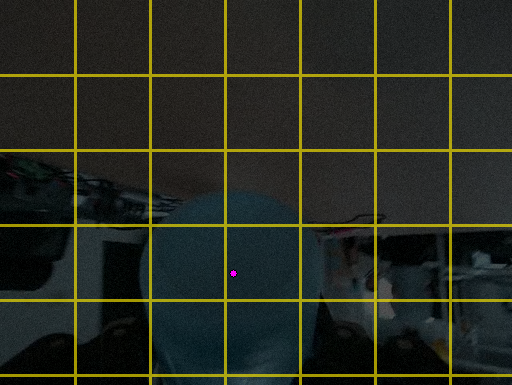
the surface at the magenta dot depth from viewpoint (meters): 0.092
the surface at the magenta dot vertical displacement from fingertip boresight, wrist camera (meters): up by 0.036
